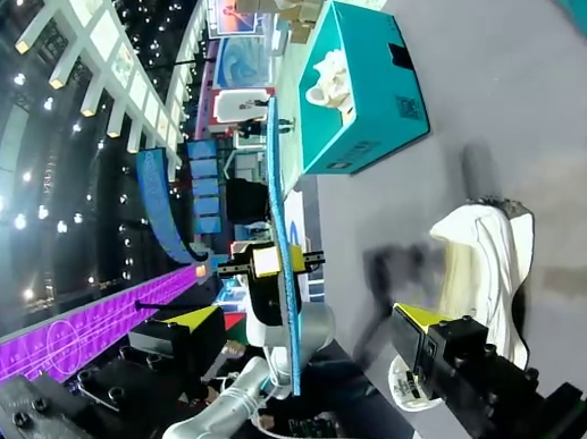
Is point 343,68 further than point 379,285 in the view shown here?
No

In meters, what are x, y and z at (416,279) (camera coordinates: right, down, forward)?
(0.229, 0.113, 0.400)

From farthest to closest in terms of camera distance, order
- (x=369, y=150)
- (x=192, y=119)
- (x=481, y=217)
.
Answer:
1. (x=192, y=119)
2. (x=369, y=150)
3. (x=481, y=217)

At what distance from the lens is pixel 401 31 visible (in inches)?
13.30

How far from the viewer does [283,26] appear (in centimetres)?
361.4

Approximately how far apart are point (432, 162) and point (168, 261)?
9.469 m

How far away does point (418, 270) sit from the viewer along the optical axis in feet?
1.293

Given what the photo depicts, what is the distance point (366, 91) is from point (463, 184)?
0.198 meters

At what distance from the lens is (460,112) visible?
0.260 meters

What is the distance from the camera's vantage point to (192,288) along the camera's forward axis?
7.883 metres

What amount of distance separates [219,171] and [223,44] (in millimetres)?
4569

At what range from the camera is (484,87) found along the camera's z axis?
20.4 cm

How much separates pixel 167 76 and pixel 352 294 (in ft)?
31.052

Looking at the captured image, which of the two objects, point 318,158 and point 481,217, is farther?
point 318,158

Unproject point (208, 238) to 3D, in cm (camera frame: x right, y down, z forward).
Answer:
(-294.5, 65.4, 794.9)

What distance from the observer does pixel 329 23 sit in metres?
0.391

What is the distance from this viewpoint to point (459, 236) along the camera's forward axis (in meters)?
0.180

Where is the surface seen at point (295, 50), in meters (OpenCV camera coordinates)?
(-0.011, -3.753, 4.396)

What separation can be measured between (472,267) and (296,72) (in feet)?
17.280

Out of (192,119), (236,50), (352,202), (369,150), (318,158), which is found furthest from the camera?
(192,119)

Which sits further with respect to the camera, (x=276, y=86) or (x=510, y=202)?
(x=276, y=86)

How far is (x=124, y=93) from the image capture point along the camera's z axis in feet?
17.232

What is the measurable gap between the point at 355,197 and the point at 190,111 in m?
8.951
